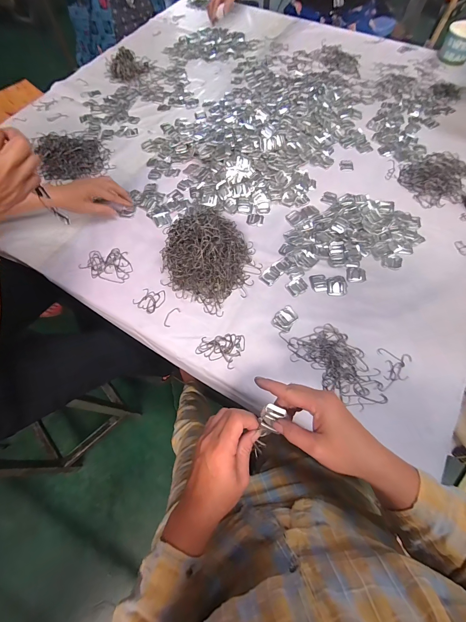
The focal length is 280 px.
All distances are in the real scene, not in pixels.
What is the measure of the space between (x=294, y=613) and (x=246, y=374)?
0.912 feet

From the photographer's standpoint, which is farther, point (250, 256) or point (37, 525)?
point (37, 525)

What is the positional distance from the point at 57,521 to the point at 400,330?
1.333m

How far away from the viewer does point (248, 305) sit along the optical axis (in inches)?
20.31

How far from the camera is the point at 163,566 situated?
0.277 m

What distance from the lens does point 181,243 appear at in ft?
1.616

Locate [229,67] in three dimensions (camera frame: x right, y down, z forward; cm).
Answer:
(-1.0, -73.8, 85.3)

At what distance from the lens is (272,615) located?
217 millimetres

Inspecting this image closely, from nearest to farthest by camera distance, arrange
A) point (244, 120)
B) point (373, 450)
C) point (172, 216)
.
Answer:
point (373, 450) → point (172, 216) → point (244, 120)

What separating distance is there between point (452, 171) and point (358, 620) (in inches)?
31.44

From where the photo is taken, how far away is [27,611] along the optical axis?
3.046 ft

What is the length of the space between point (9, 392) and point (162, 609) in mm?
441

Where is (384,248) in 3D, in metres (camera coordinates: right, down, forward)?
(0.302, -0.124, 0.559)

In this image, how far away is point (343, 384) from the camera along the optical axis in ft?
1.481

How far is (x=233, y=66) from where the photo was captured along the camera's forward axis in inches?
33.69

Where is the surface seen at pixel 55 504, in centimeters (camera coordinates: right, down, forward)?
(-67.8, 73.8, 107.4)

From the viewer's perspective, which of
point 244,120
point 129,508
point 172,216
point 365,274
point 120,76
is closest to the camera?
point 365,274

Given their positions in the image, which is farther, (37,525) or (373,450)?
(37,525)

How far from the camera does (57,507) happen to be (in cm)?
107.1

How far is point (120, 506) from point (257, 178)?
3.944 feet

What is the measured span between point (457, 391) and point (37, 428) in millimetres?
1244

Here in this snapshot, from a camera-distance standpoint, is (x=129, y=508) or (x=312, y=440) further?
(x=129, y=508)

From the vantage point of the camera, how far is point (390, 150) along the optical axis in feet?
2.234
